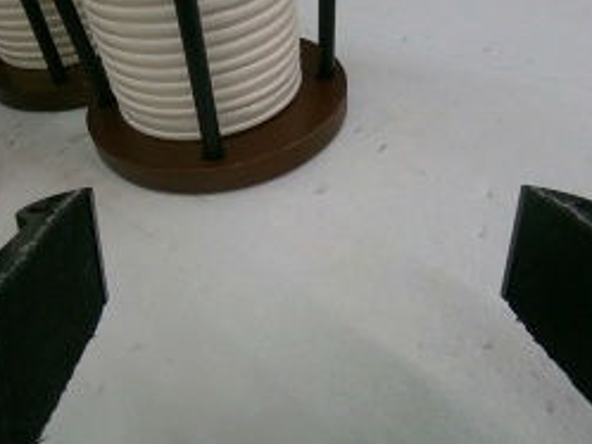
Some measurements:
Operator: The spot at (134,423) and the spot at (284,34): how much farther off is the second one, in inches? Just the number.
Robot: 2.4
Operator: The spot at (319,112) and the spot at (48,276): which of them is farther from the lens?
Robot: spot at (319,112)
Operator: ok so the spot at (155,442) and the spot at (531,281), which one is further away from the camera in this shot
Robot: spot at (155,442)
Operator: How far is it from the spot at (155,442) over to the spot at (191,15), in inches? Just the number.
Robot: 4.5
